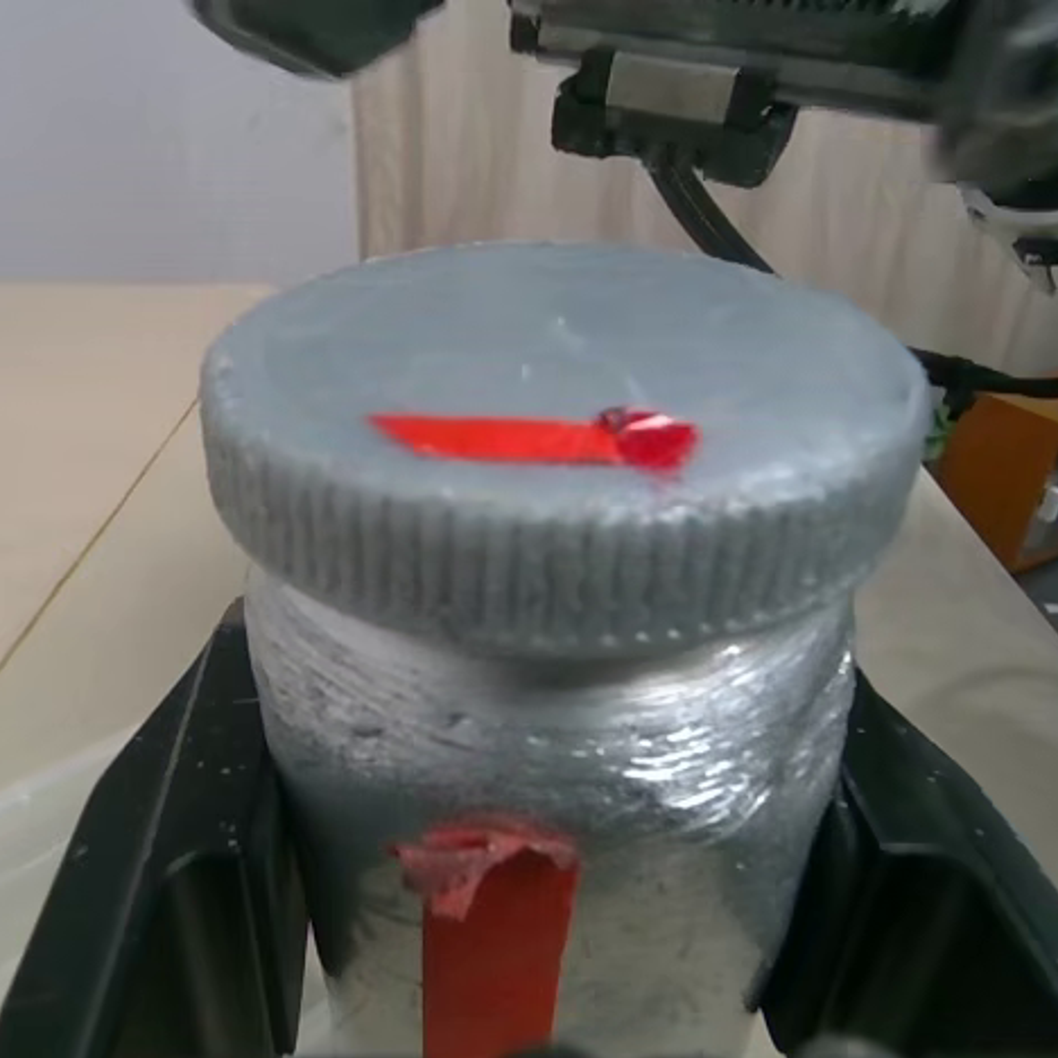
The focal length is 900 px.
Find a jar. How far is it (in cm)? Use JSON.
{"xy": [597, 654], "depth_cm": 5.1}
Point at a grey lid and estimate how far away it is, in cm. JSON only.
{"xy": [482, 554], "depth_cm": 5.0}
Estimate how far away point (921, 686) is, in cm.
28.7
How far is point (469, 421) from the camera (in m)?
0.06
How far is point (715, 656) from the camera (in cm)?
5.4
